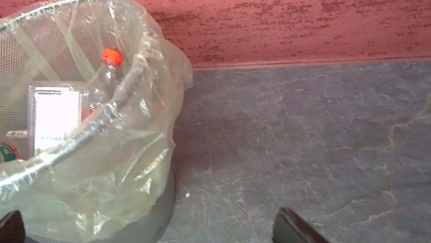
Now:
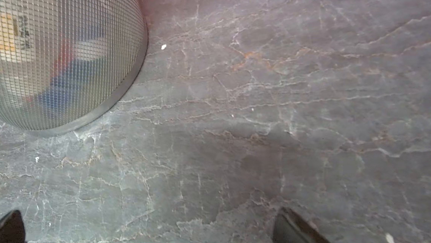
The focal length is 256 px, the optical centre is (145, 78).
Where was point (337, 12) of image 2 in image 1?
[307, 185]
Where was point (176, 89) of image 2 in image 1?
[199, 236]
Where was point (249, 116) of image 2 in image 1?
out of view
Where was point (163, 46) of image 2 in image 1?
[187, 195]
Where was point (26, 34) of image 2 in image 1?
hidden
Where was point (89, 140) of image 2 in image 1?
out of view
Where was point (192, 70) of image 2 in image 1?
[210, 221]
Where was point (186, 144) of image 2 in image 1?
out of view
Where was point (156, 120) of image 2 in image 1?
out of view
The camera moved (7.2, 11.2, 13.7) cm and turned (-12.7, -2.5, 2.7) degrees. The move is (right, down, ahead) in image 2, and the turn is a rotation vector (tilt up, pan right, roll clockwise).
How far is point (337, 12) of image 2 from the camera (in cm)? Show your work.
In image 1: (307, 185)
Lens distortion: small, but non-square pixels can throw off triangulation
Depth by eye ≈ 25.5 cm
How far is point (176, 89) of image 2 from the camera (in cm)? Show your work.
In image 1: (199, 236)
Lens distortion: small, but non-square pixels can throw off triangulation
Depth by eye ≈ 26.6 cm
